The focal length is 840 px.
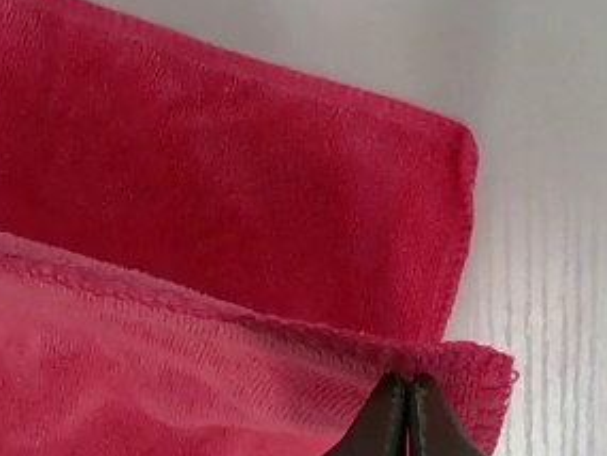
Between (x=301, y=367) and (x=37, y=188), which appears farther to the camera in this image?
(x=37, y=188)

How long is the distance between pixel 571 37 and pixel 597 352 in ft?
0.302

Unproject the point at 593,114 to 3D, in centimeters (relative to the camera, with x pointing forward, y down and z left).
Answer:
(23.5, -3.3, -8.4)

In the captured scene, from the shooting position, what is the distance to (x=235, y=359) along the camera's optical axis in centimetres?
19.0

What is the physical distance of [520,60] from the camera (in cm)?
23.6

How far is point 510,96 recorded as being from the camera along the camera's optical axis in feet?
0.776

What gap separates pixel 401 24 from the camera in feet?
0.783

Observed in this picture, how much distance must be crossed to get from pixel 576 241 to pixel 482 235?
0.028 meters

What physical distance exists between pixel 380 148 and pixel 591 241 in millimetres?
67

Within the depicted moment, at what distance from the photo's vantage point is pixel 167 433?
0.221m

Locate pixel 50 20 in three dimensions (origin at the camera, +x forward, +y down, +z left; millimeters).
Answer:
(245, -56, 69)

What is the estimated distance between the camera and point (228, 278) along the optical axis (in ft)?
0.799

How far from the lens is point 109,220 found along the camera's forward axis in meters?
0.247

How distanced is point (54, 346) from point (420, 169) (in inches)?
4.24

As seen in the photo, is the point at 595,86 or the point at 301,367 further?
the point at 595,86

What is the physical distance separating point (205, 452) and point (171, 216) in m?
0.068

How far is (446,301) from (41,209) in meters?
0.118

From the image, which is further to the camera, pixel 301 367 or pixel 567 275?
pixel 567 275

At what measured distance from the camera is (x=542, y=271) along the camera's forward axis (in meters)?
0.238

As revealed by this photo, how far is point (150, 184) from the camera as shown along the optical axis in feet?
0.805

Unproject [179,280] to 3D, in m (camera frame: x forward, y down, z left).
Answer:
(0.245, 0.015, 0.034)
